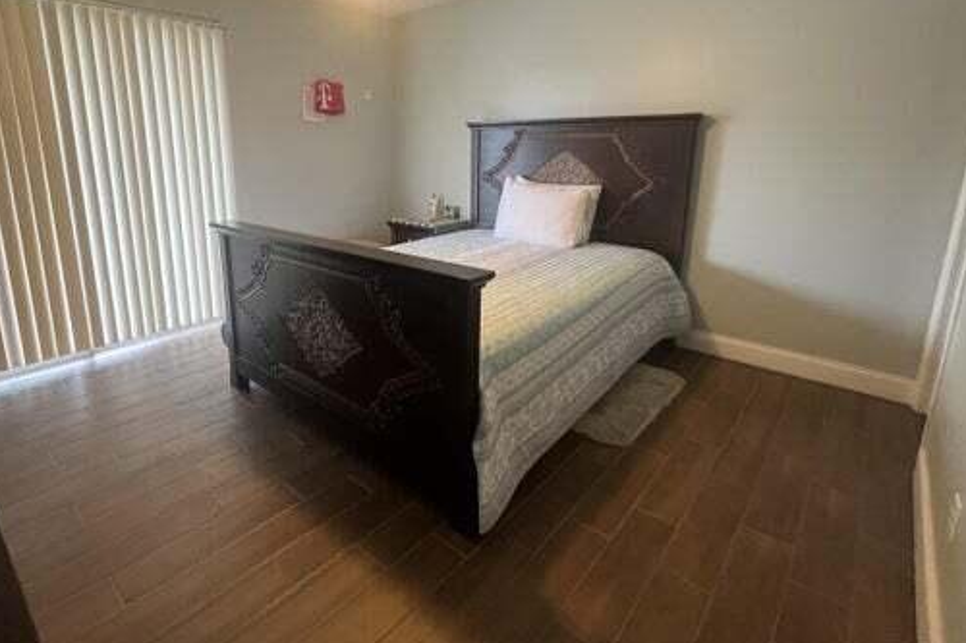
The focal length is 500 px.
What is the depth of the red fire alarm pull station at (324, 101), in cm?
366.7
